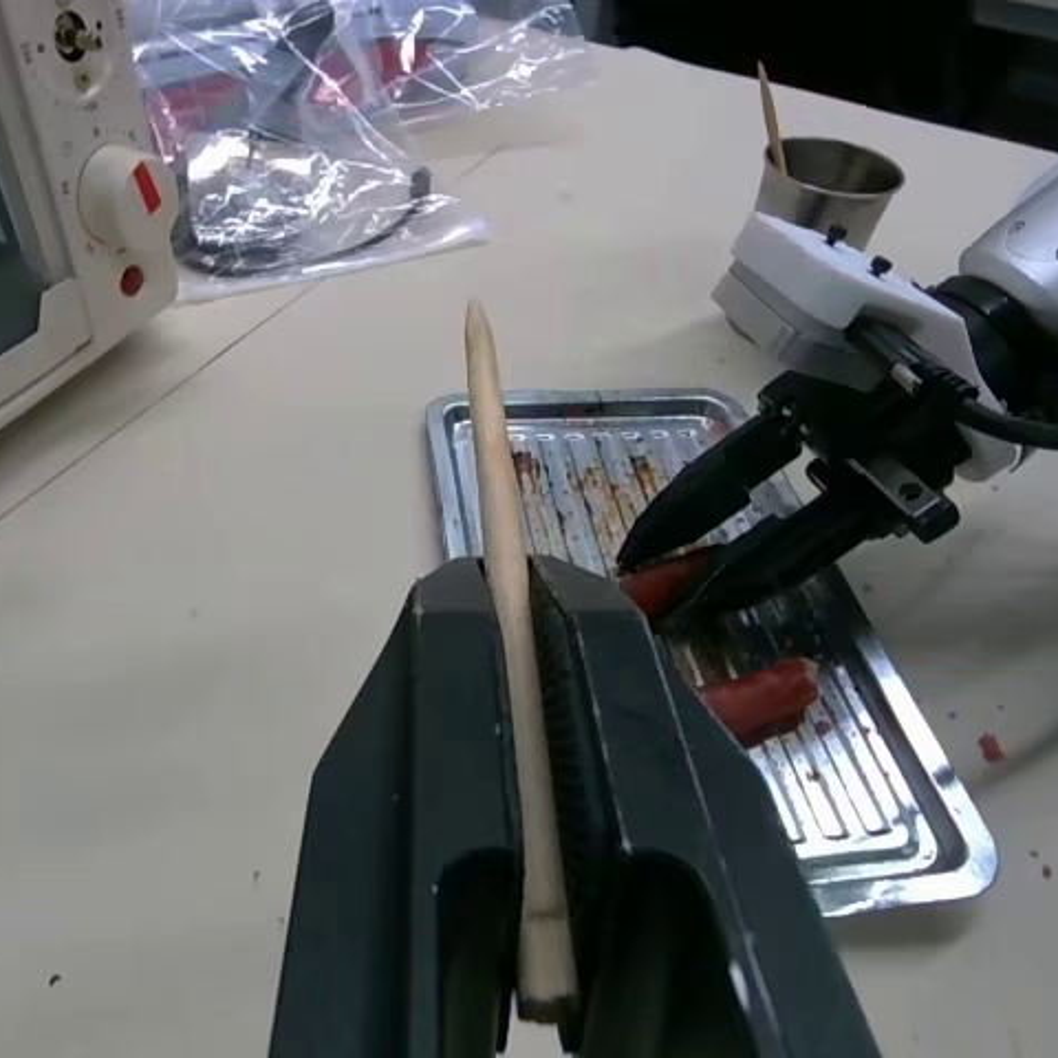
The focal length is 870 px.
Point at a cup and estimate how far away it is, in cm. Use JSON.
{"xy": [851, 199], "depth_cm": 38.3}
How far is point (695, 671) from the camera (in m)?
0.277
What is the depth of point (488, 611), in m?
0.079
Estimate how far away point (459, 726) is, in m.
0.067
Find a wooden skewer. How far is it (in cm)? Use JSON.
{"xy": [547, 990], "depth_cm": 6.4}
